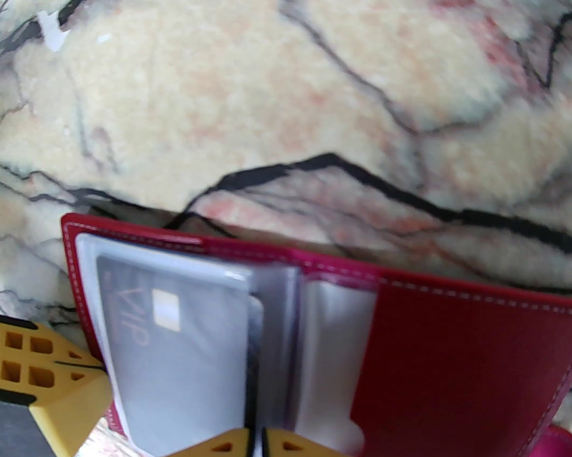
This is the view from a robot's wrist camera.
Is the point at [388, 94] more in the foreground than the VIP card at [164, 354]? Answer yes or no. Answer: yes
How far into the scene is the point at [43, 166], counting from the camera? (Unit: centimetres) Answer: about 11.2 centimetres
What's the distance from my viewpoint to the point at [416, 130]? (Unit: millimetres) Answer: about 69 millimetres
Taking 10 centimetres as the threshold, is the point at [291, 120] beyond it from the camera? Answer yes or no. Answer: no
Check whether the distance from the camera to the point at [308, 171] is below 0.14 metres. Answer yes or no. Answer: yes
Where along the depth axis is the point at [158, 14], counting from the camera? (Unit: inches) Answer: about 3.2 inches
